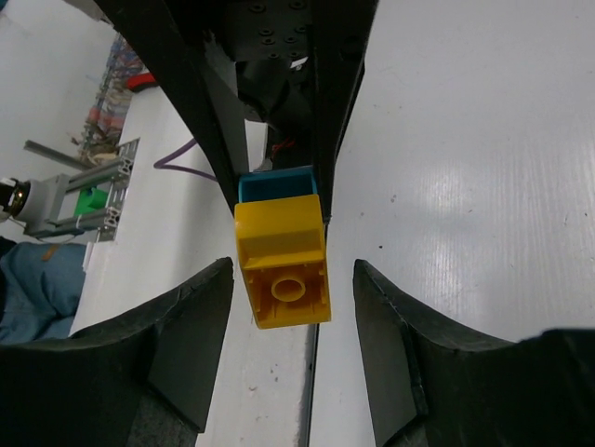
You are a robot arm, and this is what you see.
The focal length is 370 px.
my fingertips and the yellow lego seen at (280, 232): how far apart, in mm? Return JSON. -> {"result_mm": 25}
